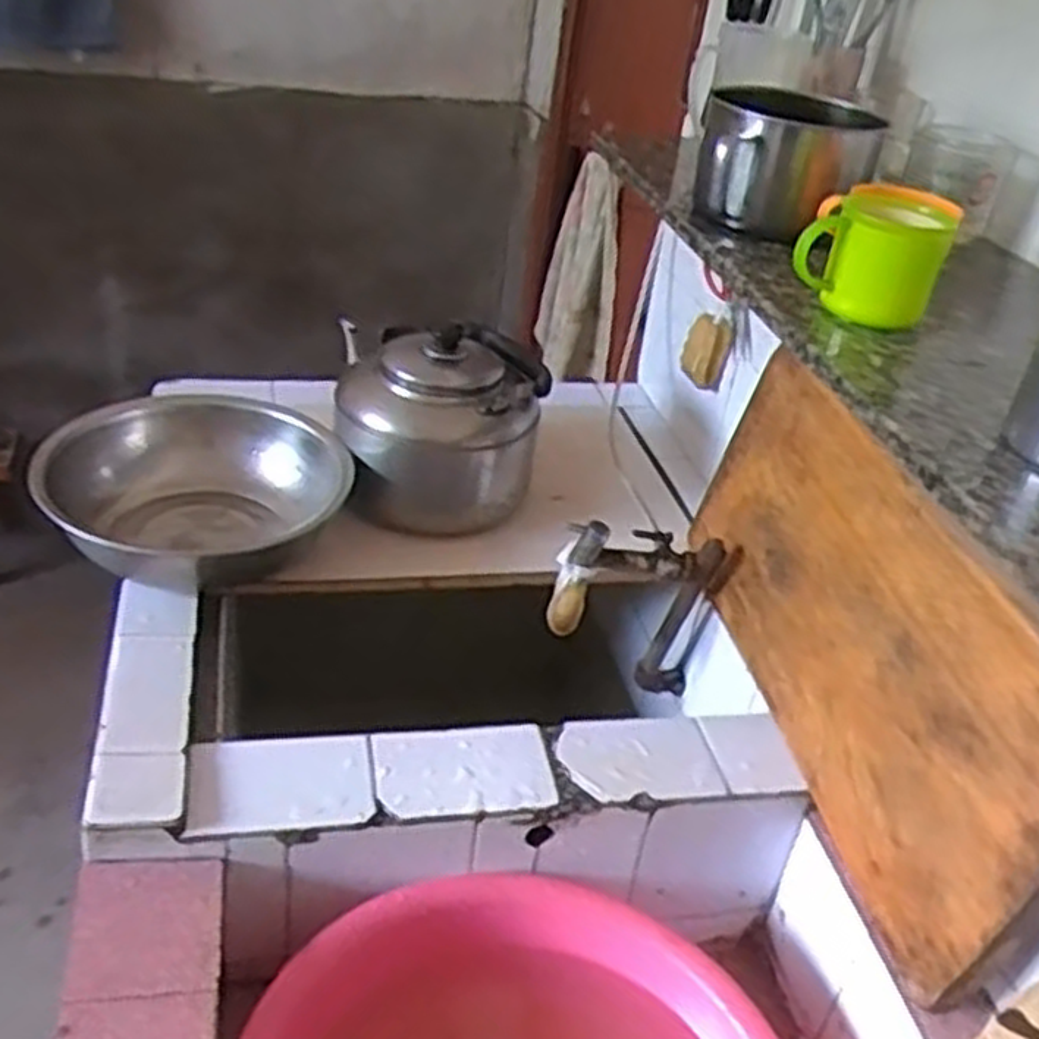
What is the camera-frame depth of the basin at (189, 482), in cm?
110.3
